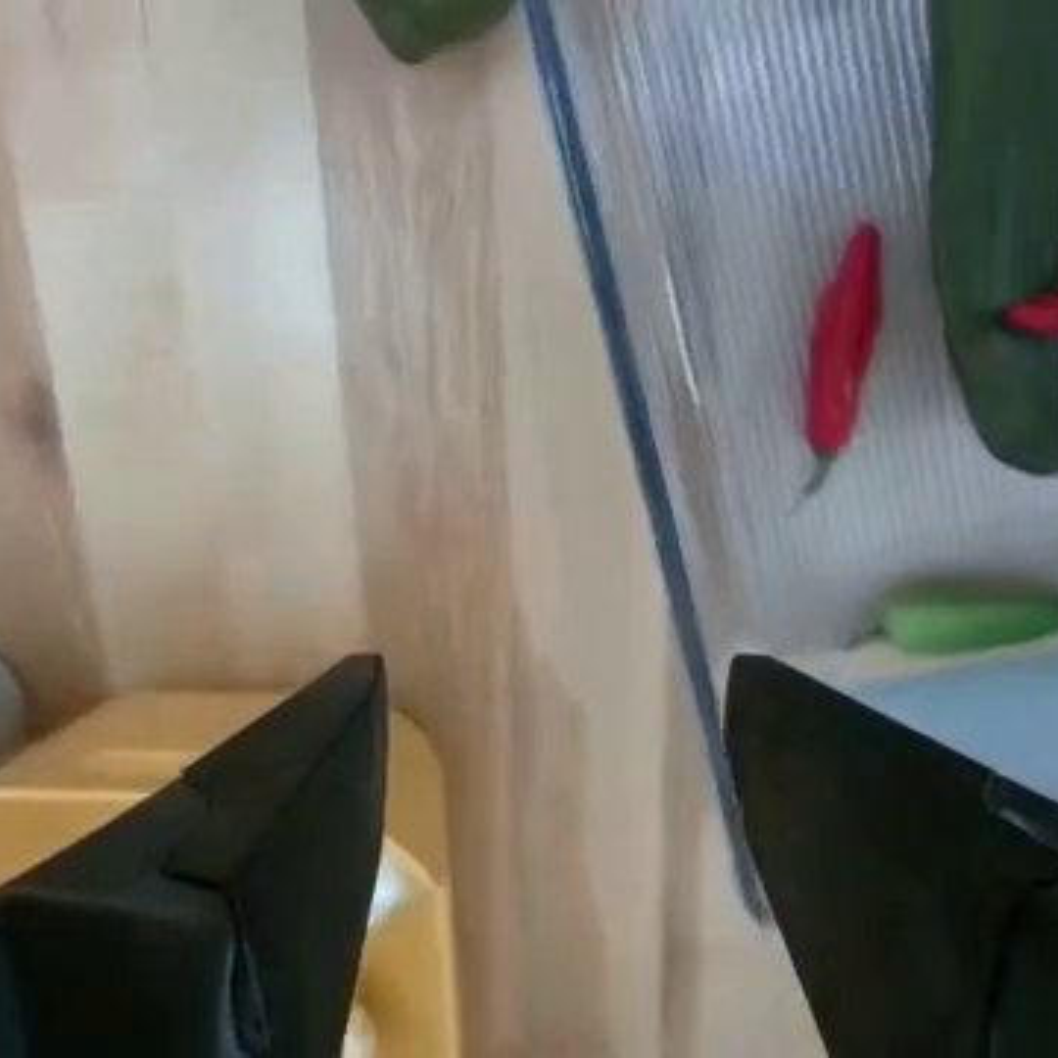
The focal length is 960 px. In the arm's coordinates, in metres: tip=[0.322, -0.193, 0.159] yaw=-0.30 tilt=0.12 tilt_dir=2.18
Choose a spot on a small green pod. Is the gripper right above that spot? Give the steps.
Small green pod: at (983, 621)
Spot straight below the gripper: (567, 447)
Offset right in the image ≈ 0.113 m
Offset up in the image ≈ -0.044 m
Image right, in the arm's axes = (cos(yaw), sin(yaw)) = (cos(-0.30), sin(-0.30)) = (0.955, -0.296)
Image up, in the arm's axes = (-sin(yaw), cos(yaw)) = (0.296, 0.955)
Move = offset right × image right + offset up × image up = 0.113 × (0.955, -0.296) + (-0.044) × (0.296, 0.955) = (0.095, -0.075) m
New position = tip + move = (0.322, -0.193) + (0.095, -0.075) = (0.417, -0.268) m
Length of the move = √(0.095² + (-0.075)²) = 0.121 m
Lined up (within 0.02 m)? 0.121 ≥ 0.02, so no
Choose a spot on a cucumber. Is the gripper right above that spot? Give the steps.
Cucumber: at (1006, 204)
Spot straight below the gripper: (567, 447)
Offset right in the image ≈ 0.094 m
Offset up in the image ≈ 0.062 m
Image right, in the arm's axes = (cos(yaw), sin(yaw)) = (cos(-0.30), sin(-0.30)) = (0.955, -0.296)
Image up, in the arm's axes = (-sin(yaw), cos(yaw)) = (0.296, 0.955)
Move = offset right × image right + offset up × image up = 0.094 × (0.955, -0.296) + 0.062 × (0.296, 0.955) = (0.108, 0.031) m
New position = tip + move = (0.322, -0.193) + (0.108, 0.031) = (0.430, -0.162) m
Length of the move = √(0.108² + 0.031²) = 0.112 m
Lined up (within 0.02 m)? 0.112 ≥ 0.02, so no
